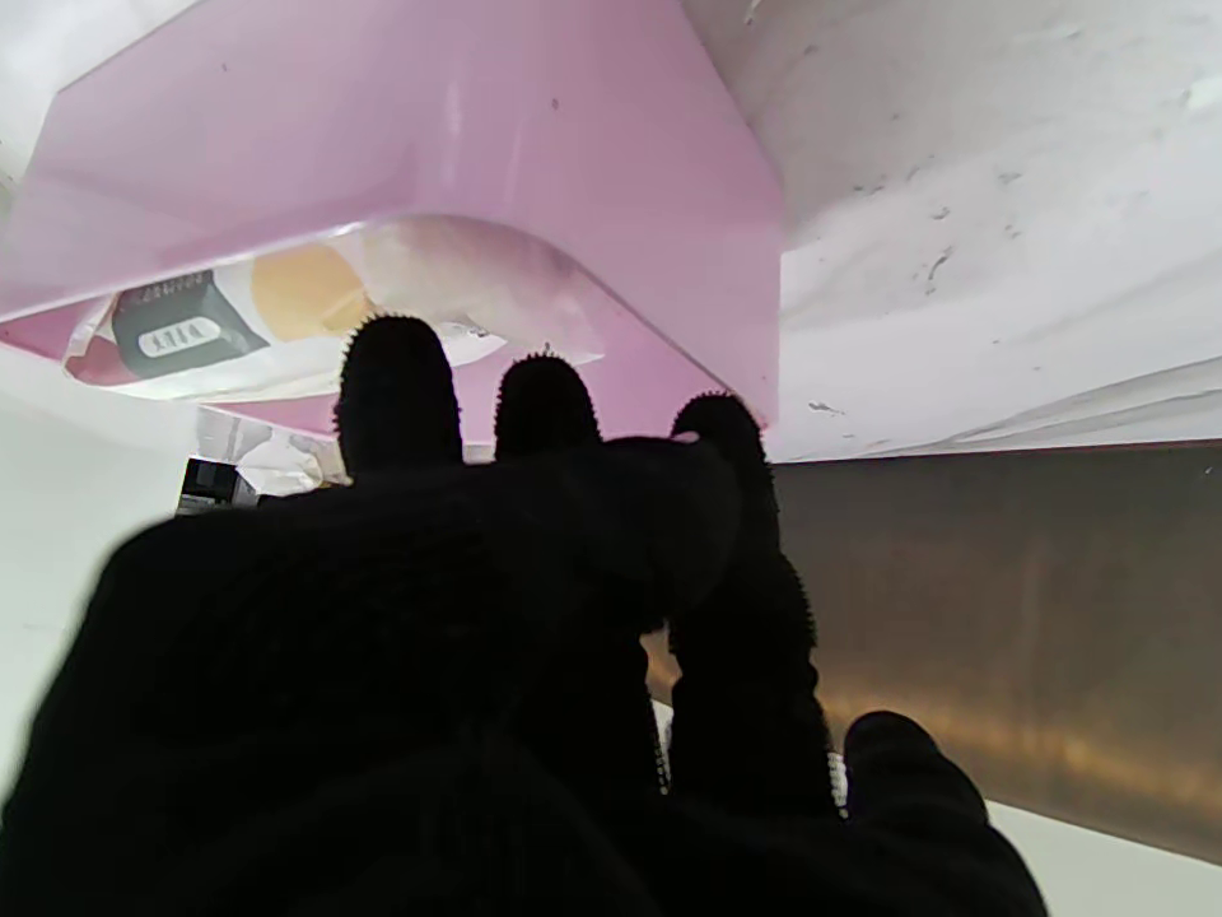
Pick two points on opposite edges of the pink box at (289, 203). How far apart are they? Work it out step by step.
Actual span ≈ 17.2 cm
Opposite edges: (21, 194), (783, 222)
Span in the image = √((783 − 21)² + (222 − 194)²) = 763 px
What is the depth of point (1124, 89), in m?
0.124
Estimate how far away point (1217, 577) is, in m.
0.311
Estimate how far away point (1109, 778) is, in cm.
32.0
